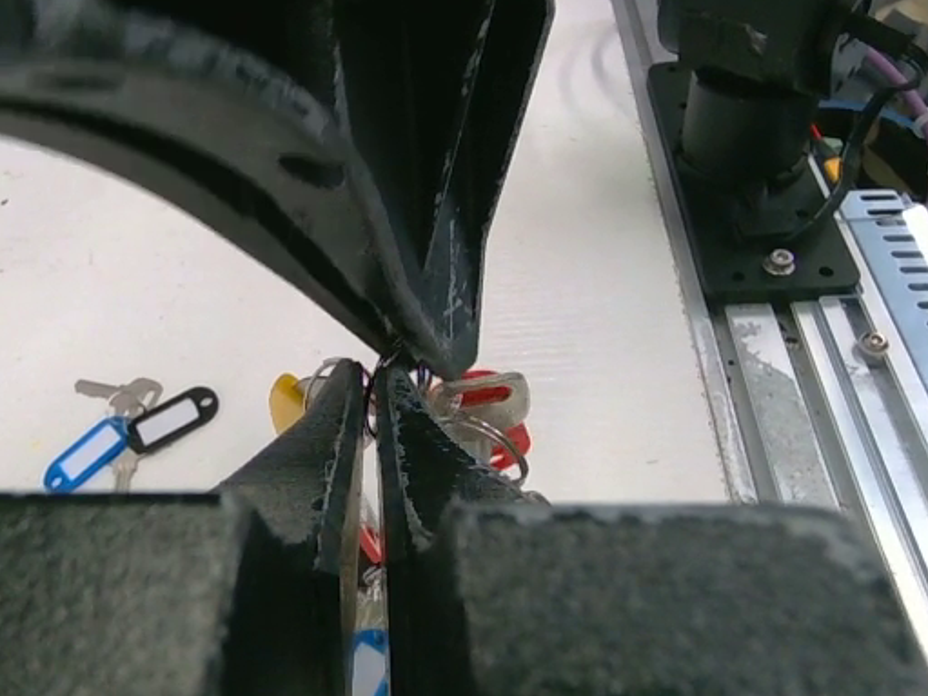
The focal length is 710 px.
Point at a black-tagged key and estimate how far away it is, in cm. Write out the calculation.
Position in the image: (189, 409)
Edges: (129, 444), (214, 397)
Span in pixels = sqrt((214 - 129)^2 + (444 - 397)^2) = 97 px
Real span: about 4.7 cm
Distance from the camera = focal length * real span / span in pixels = 710 * 4.7 / 97 = 34.4 cm
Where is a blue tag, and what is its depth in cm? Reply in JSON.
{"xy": [106, 440], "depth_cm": 35.6}
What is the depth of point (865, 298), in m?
0.337
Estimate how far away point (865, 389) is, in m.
0.307
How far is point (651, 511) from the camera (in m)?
0.034
